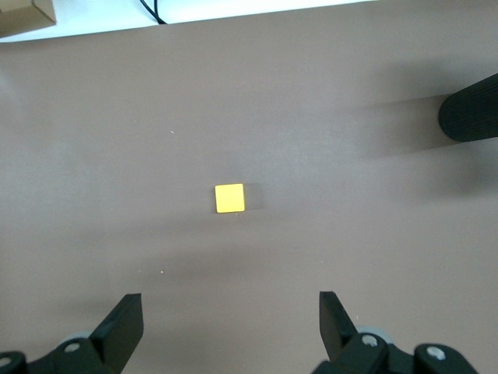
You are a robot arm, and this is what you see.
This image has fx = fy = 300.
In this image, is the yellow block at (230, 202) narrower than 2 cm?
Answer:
No
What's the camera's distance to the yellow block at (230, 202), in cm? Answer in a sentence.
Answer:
The yellow block at (230, 202) lies at roughly 53.5 cm from the camera.
